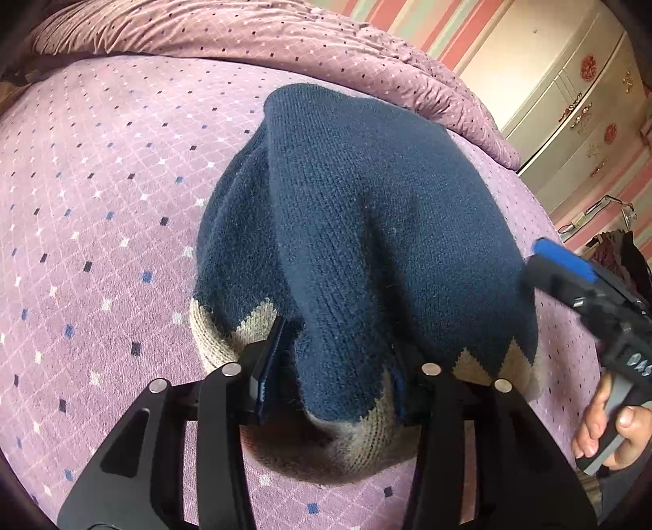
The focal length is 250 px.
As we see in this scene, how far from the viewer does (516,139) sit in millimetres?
963

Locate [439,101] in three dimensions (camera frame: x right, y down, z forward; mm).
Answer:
(320, -451, 552)

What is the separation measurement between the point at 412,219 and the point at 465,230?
0.136ft

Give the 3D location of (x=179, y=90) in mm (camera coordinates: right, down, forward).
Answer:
(-215, -252, 260)

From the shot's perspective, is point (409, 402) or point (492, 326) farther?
point (492, 326)

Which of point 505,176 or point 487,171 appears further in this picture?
point 505,176

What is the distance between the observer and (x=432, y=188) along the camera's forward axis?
0.501ft

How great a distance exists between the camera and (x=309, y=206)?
107mm

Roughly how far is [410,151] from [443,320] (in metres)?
0.123

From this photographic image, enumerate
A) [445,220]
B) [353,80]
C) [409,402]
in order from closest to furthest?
[409,402], [445,220], [353,80]

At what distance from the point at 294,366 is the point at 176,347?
83 millimetres

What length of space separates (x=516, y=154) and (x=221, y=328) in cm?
119.6

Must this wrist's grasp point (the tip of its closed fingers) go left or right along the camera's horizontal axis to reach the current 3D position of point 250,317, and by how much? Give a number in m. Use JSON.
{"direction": "left", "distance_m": 0.033}

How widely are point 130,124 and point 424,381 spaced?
354mm

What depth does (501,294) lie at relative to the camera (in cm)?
12.7

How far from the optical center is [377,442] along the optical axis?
0.070 meters

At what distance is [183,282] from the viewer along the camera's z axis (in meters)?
0.144

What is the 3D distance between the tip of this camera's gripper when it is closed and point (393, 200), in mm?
77

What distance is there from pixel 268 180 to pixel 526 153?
1632 millimetres

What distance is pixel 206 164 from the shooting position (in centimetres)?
20.5

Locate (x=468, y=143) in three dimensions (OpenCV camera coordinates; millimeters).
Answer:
(461, -379, 650)

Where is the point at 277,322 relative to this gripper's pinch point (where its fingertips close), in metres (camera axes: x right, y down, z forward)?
(-0.019, -0.010, -0.030)

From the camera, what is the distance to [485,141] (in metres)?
0.656

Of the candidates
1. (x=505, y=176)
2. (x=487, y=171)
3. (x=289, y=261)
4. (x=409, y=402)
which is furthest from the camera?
(x=505, y=176)

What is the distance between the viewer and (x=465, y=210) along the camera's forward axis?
0.152 metres

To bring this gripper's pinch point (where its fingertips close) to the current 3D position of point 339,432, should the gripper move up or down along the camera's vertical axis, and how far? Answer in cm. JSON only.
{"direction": "down", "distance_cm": 2.4}

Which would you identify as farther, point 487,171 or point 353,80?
point 487,171
